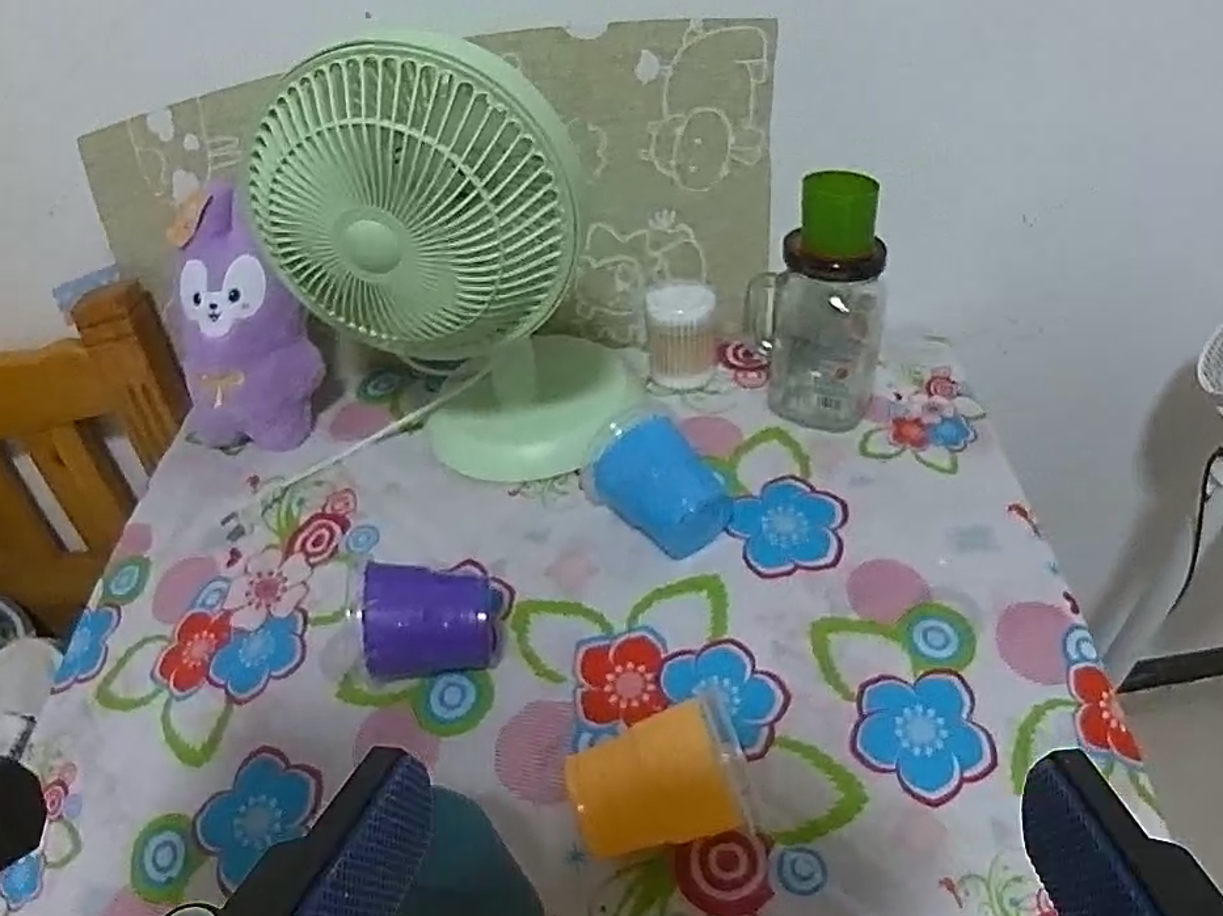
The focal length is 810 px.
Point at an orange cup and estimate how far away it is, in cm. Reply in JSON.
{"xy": [661, 782], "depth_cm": 34.2}
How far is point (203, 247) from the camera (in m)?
0.517
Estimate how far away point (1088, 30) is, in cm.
51.3
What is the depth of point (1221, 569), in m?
1.081
